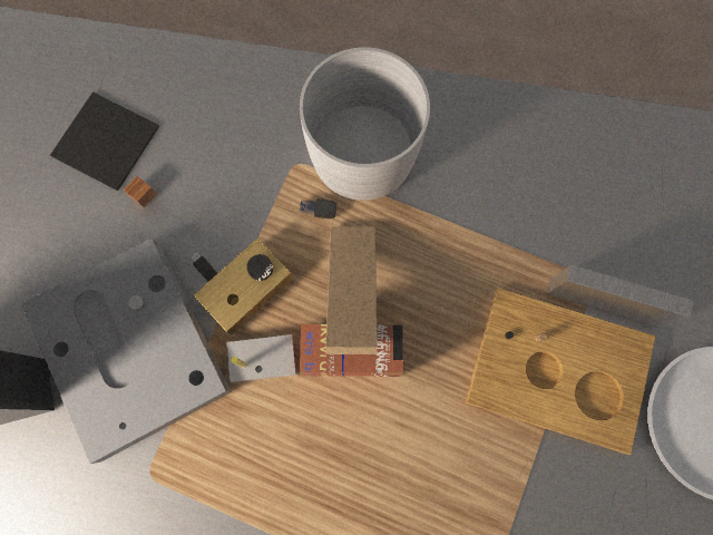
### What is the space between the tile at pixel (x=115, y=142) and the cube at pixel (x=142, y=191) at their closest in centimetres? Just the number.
1.4

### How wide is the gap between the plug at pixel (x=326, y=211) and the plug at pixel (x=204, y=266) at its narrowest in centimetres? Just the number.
10.4

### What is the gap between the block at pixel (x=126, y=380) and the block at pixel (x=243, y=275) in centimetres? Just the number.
1.1

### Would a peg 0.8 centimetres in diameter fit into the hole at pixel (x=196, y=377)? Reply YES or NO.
YES.

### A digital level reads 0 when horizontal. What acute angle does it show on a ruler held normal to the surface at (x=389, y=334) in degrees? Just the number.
90

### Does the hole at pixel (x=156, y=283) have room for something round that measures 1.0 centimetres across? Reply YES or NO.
YES.

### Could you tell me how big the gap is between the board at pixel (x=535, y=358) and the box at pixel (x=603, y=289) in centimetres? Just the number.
1.0

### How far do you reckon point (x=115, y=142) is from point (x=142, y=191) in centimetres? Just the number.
7.2

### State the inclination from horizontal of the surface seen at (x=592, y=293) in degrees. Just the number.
89

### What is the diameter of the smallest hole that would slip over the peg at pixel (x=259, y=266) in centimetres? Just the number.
2.4

